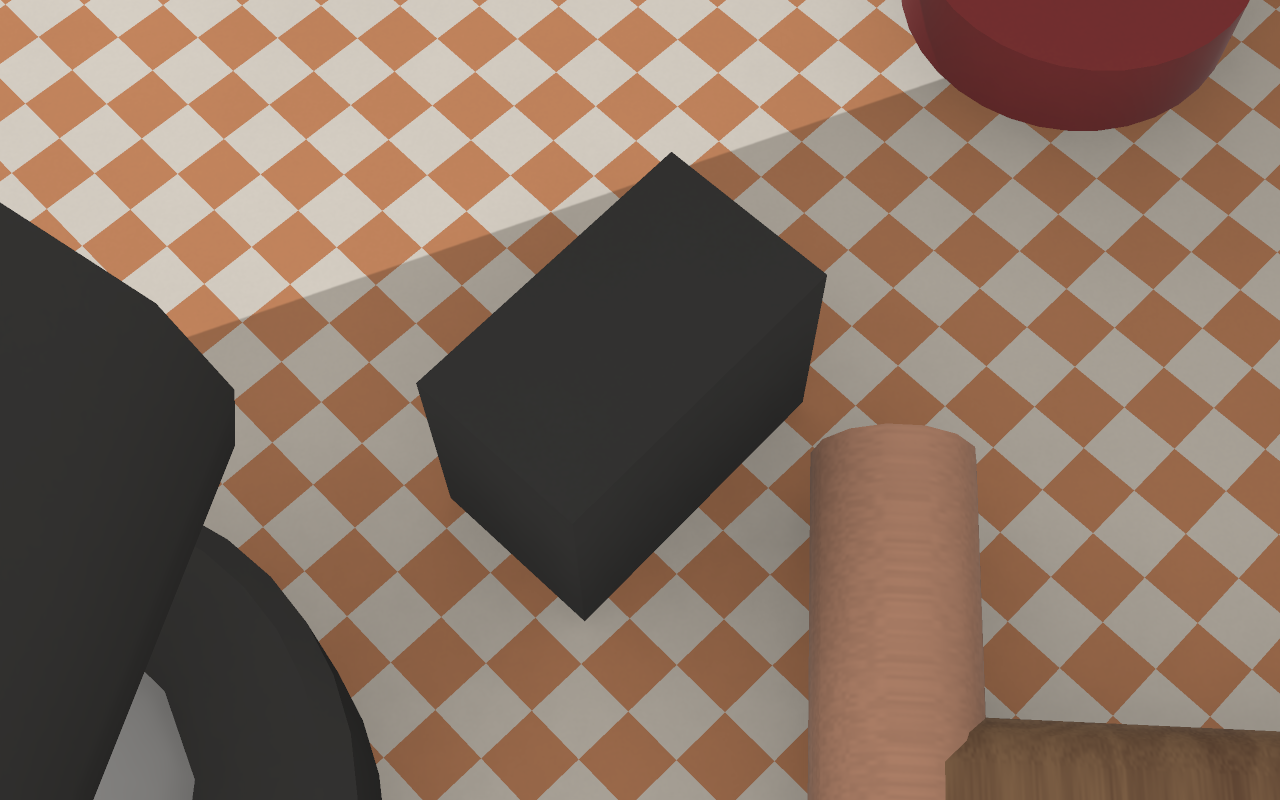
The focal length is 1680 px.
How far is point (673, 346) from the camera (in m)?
0.25
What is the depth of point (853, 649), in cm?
24.8
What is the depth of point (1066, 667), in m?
0.27
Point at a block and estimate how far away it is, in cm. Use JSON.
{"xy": [625, 382], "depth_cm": 24.3}
